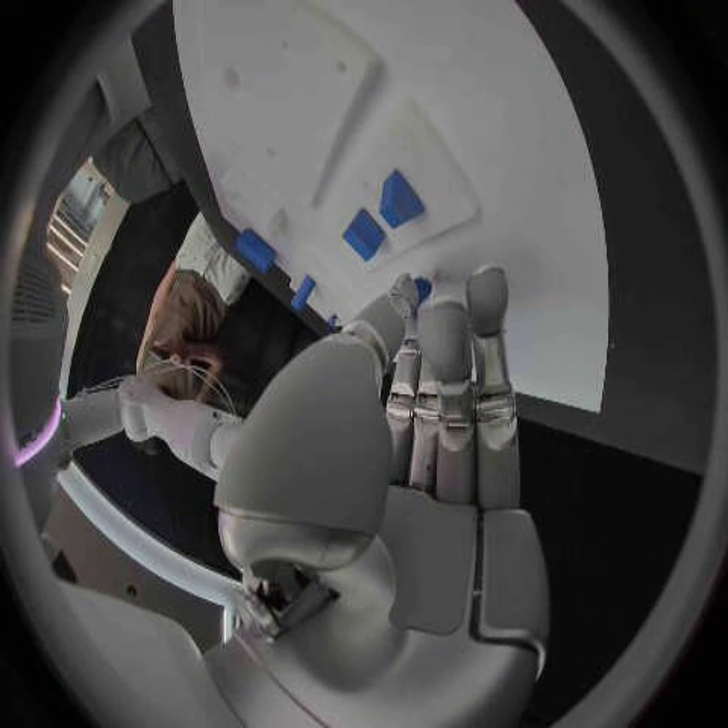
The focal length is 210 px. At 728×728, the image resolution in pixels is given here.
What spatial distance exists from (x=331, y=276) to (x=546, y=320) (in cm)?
20.5

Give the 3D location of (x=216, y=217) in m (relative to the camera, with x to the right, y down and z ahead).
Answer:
(-0.339, -0.263, 0.345)

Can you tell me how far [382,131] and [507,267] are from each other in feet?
0.270

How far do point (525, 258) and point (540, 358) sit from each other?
75 millimetres

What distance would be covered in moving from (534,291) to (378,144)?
10.0 centimetres

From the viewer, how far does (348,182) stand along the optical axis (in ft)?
0.335

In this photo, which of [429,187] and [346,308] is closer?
[429,187]

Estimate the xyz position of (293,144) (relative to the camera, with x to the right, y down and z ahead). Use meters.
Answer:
(-0.045, -0.107, 0.094)

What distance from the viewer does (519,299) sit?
0.330 feet

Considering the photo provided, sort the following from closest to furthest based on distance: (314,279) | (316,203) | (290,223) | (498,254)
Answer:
(498,254) < (316,203) < (290,223) < (314,279)

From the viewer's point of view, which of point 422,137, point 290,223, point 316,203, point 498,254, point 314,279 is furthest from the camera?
point 314,279

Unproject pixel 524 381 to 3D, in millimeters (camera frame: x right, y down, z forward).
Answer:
(142, 13, 156)

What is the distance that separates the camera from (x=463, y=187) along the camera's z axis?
7.2 cm

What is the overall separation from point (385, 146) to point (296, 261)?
22.2cm

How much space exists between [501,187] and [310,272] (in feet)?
0.724

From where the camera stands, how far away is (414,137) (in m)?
0.064

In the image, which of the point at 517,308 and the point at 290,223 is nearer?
the point at 517,308

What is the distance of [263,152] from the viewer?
11.0cm

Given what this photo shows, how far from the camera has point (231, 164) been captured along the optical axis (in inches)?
5.37

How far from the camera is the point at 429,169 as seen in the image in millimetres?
72

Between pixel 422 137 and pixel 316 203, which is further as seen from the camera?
pixel 316 203

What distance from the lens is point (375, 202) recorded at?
103 mm

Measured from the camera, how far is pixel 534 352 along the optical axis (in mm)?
122
